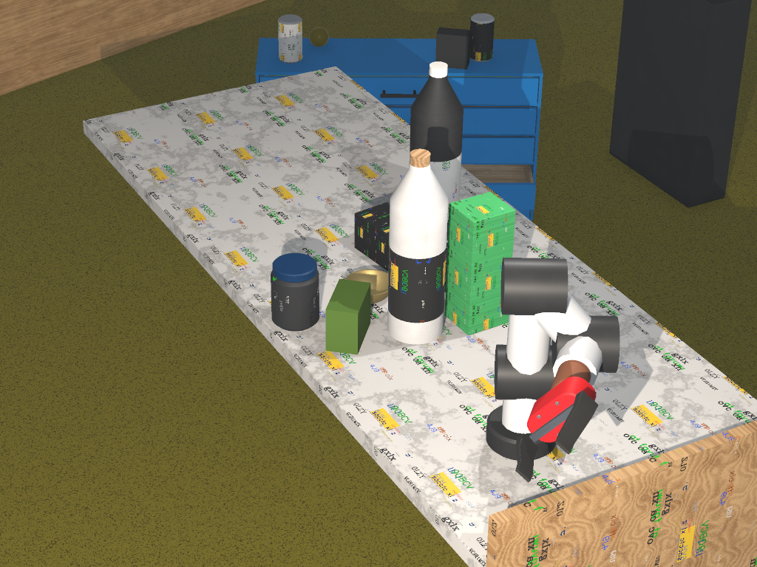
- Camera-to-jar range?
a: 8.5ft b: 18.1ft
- a
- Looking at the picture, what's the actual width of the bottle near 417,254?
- 0.3ft.
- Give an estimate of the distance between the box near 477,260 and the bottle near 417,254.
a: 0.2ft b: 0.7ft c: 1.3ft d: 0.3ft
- d
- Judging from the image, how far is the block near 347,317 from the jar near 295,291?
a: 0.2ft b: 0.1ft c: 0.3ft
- c
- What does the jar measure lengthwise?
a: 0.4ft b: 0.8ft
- a
